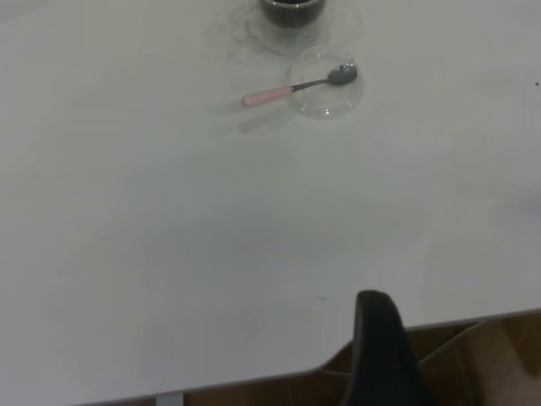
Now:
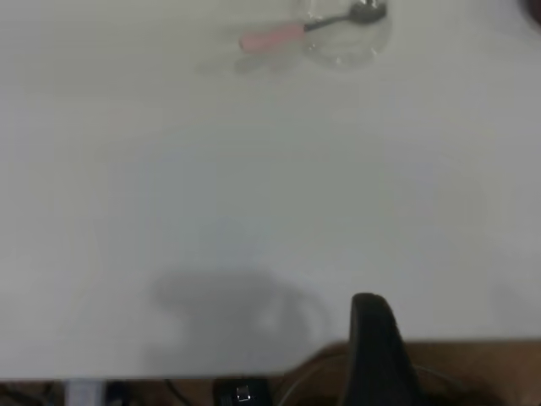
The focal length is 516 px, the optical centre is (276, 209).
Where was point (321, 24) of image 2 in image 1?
[305, 90]
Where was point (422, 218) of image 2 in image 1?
[417, 226]
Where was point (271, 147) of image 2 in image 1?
[276, 184]
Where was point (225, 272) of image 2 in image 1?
[247, 291]
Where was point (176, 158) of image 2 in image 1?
[196, 202]
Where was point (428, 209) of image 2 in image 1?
[421, 218]
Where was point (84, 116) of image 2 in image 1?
[116, 178]
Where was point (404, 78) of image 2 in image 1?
[380, 119]
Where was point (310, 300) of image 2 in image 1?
[328, 308]
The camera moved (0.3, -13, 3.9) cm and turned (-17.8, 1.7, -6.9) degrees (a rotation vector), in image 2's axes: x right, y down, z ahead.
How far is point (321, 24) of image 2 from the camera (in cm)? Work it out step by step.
Match in image 1: (305, 90)
Lens distortion: small
With the camera's turn undone = (305, 90) rotated by (17.8, -1.7, 6.9) degrees = (319, -93)
Disparity in y = -93 - 24 = -117 px
Pixels from centre = -93 - 209 = -302 px
Depth = (focal length * move down - pixels from centre * move ahead) / disparity = (516 * (-13) - (-302) * 3.9) / (-117) = (-6708 - (-1177.8)) / (-117) = -5530.2 / (-117) = 47.3 cm
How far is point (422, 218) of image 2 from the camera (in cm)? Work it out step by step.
Match in image 1: (417, 226)
Lens distortion: small
With the camera's turn undone = (417, 226) rotated by (17.8, -1.7, 6.9) degrees = (412, 80)
Disparity in y = 80 - 218 = -138 px
Pixels from centre = 80 - 209 = -129 px
Depth = (focal length * move down - pixels from centre * move ahead) / disparity = (516 * (-13) - (-129) * 3.9) / (-138) = (-6708 - (-503.1)) / (-138) = -6204.9 / (-138) = 45.0 cm
